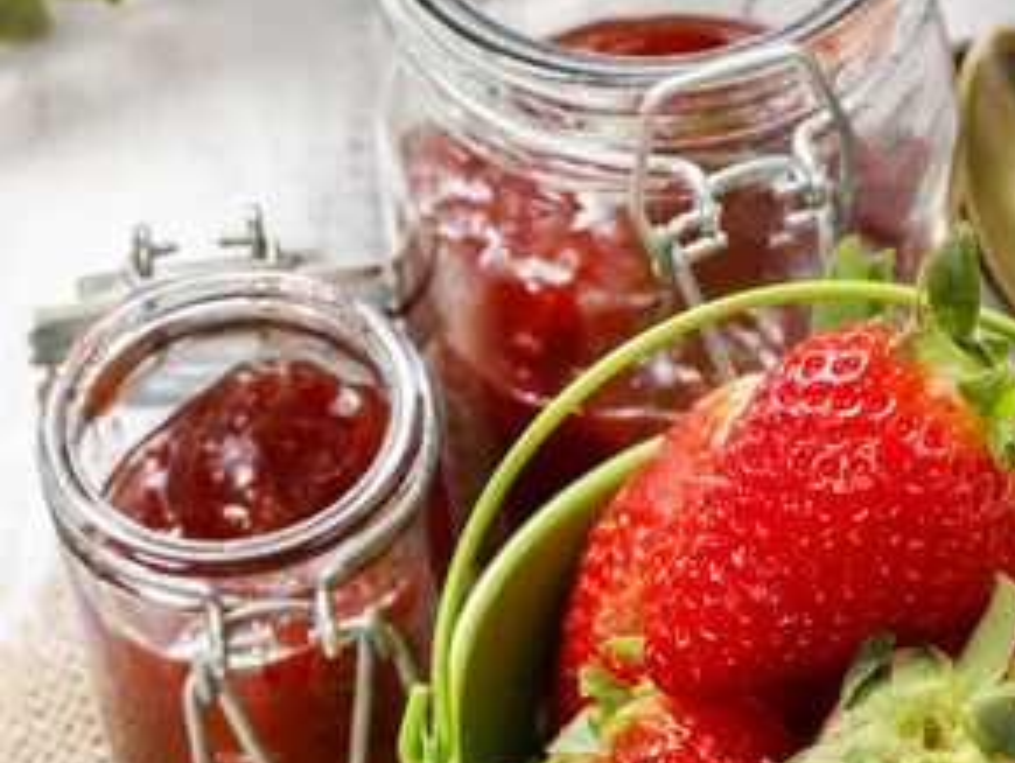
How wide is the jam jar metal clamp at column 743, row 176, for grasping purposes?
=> Roughly 0.033 metres
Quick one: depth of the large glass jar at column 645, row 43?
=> Roughly 0.673 metres
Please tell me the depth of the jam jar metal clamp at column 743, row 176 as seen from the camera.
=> Roughly 0.608 metres
